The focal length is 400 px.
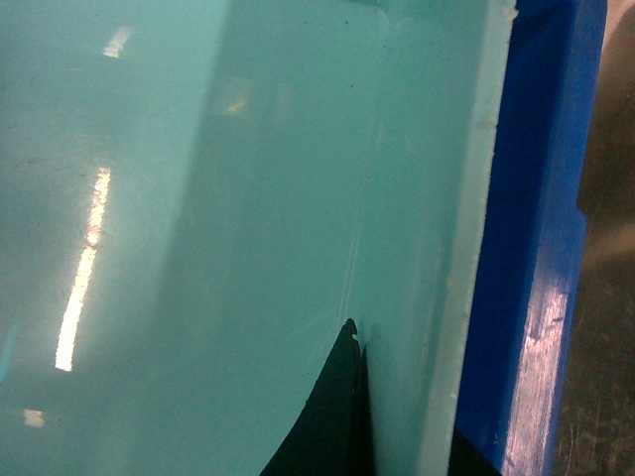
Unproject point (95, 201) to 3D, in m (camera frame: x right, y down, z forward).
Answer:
(-0.087, -0.017, 0.152)

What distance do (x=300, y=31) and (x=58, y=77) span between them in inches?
3.86

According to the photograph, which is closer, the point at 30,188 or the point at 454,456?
the point at 454,456

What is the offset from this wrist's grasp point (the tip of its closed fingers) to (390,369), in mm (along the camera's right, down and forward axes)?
(5, 2, -22)

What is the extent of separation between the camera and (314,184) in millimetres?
157

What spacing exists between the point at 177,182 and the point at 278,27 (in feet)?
0.25

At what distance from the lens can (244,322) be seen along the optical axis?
15.1 cm

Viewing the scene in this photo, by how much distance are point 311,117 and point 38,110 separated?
0.353 feet

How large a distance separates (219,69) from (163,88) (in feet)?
0.08

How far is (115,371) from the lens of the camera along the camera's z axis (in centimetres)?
14.7

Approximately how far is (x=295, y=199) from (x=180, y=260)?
0.05 metres

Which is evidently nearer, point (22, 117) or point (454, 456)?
point (454, 456)

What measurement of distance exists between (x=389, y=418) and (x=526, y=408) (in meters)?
0.08

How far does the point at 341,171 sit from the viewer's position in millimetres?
158

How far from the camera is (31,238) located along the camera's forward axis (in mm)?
152

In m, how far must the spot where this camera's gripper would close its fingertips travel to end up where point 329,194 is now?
0.07

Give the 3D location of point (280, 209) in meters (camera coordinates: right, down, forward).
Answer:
(-0.016, -0.014, 0.156)

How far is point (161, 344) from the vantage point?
0.15m

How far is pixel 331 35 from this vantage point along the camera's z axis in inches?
6.38

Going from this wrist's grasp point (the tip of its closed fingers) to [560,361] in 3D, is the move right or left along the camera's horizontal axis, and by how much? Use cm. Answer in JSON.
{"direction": "right", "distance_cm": 7.1}

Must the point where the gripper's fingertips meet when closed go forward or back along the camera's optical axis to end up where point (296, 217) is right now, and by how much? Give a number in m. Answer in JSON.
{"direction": "forward", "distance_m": 0.054}

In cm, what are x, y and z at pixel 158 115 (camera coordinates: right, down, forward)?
(-6.4, -5.1, 15.5)

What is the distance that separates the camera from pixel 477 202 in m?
0.06

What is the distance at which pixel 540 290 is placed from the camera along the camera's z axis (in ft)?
0.44

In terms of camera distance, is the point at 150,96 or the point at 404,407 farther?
the point at 150,96
